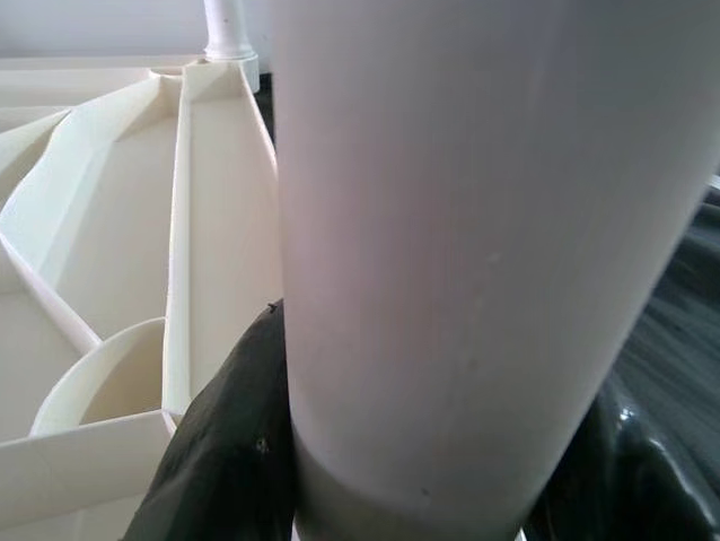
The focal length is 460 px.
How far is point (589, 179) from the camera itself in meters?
0.044

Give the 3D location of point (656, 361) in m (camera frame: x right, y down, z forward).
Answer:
(0.134, 0.041, 0.206)

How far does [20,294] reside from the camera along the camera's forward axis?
0.202m

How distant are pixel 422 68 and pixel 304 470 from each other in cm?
5.2

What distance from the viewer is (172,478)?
0.056 meters

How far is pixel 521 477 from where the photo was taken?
5.6 cm

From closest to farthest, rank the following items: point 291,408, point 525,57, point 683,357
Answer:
point 525,57, point 291,408, point 683,357

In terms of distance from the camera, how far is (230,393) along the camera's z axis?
6.1 cm

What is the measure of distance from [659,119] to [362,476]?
5.0 cm

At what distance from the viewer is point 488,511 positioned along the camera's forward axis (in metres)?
0.057

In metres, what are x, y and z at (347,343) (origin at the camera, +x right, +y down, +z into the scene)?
(-0.001, 0.008, 0.052)

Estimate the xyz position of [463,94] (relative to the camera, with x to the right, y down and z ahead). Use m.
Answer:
(0.009, -0.016, 0.041)

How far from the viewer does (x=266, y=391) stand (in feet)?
0.199

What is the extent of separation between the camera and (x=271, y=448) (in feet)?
0.187

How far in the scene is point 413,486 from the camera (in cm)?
5.5

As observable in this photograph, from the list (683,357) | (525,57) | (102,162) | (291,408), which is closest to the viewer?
(525,57)

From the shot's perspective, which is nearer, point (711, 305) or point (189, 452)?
point (189, 452)

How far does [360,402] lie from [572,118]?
0.120 ft

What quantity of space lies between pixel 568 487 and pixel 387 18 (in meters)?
0.058

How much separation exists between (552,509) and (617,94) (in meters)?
0.050

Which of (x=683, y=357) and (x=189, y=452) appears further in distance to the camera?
(x=683, y=357)

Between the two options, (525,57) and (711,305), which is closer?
(525,57)
